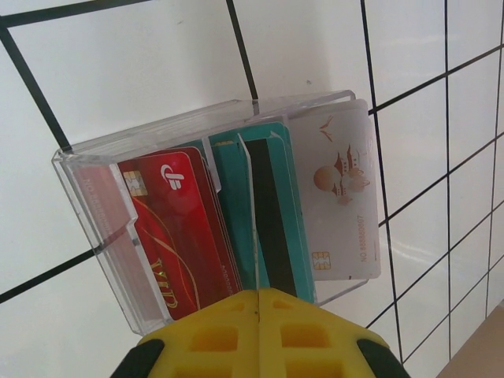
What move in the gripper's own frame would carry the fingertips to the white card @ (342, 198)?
The hand-frame displacement from the fingertips to the white card @ (342, 198) is 4.1 centimeters to the right, 0.5 centimeters up and 6.2 centimeters forward.

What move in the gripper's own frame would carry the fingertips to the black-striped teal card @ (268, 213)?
The hand-frame displacement from the fingertips to the black-striped teal card @ (268, 213) is 0.5 centimeters to the right, 0.3 centimeters up and 5.0 centimeters forward.

